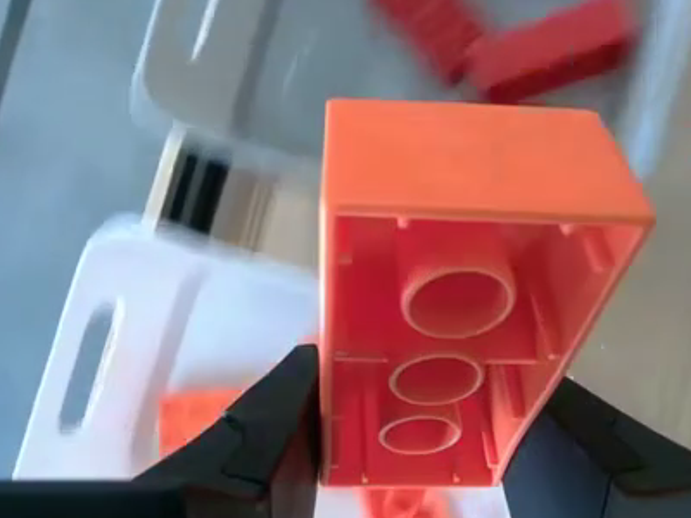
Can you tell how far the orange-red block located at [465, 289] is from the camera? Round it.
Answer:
Somewhere near 7 cm.
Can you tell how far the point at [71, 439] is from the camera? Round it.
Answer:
Somewhere near 24 cm.
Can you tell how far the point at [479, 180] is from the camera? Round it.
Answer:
Somewhere near 7 cm.
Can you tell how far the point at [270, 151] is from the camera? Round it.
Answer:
Somewhere near 29 cm.
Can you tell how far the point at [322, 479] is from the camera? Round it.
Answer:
Somewhere near 10 cm.
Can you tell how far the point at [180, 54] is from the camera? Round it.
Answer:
Somewhere near 24 cm.
